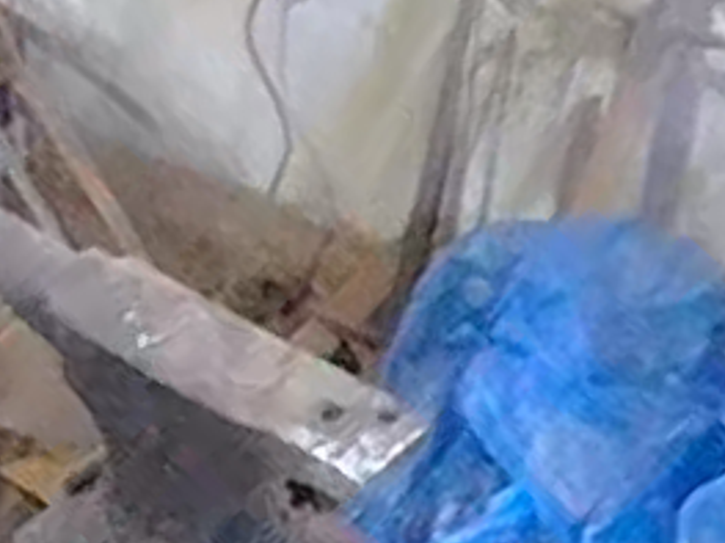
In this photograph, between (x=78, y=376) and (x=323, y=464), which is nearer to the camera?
(x=323, y=464)

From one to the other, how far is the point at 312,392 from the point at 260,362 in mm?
50

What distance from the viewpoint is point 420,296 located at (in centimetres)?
201.1

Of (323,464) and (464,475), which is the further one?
(464,475)

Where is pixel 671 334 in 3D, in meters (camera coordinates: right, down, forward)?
(0.360, 0.075, 1.864)

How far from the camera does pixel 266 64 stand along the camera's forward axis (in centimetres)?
244.3

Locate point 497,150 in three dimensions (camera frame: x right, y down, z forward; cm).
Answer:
(18.7, -16.8, 223.0)

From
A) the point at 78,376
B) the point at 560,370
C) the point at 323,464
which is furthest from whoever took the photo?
the point at 560,370

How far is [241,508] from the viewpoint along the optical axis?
1309mm

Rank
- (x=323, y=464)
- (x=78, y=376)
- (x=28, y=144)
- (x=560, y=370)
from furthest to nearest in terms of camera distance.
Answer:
(x=28, y=144), (x=560, y=370), (x=78, y=376), (x=323, y=464)

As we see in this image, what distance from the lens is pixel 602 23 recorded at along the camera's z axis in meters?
2.076

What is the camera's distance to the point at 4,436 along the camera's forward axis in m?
1.977

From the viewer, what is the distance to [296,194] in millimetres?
2539

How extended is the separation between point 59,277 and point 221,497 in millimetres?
233

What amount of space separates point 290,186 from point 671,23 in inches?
29.34

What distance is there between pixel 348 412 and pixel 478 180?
3.646 ft

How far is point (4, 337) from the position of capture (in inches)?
100.79

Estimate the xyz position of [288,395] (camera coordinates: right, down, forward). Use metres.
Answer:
(-0.058, 0.097, 1.230)

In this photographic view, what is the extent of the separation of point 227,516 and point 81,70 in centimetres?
147.1

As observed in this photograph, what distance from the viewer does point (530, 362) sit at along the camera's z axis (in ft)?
5.996

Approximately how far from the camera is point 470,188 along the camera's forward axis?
2.271 metres

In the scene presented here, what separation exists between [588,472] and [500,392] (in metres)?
0.137

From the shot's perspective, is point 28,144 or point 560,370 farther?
point 28,144
